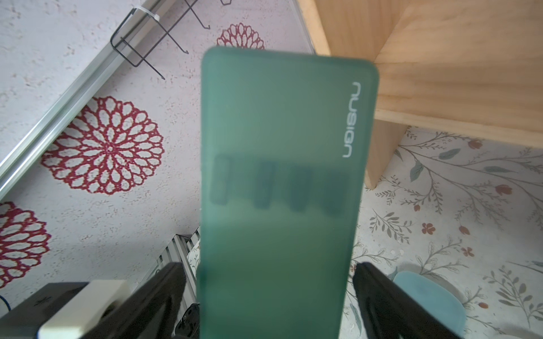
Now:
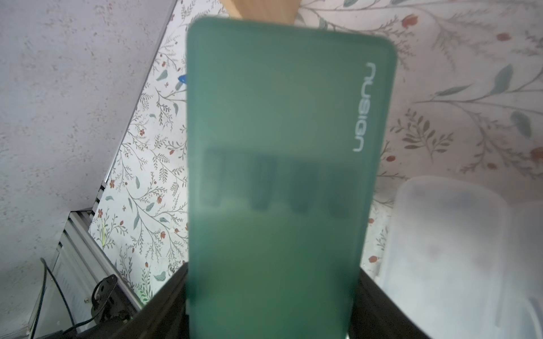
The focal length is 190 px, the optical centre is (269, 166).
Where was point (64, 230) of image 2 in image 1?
[166, 247]
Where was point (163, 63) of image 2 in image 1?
hidden
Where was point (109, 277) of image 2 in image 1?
[195, 304]
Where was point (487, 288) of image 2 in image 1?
out of view
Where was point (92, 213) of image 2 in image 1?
[189, 240]
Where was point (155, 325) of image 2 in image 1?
on the gripper
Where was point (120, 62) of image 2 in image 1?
hidden
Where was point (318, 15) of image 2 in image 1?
[415, 157]
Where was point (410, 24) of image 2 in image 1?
[504, 191]
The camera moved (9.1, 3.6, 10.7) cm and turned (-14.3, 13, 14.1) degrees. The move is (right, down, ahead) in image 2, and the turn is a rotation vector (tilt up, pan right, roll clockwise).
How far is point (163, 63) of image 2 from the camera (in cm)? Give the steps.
Same point in image 1: hidden, so can't triangulate
Depth ~ 39.2 cm
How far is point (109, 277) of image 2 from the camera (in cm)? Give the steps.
Same point in image 1: (195, 304)
Lens distortion: small, but non-square pixels can throw off triangulation
Depth ~ 33.7 cm
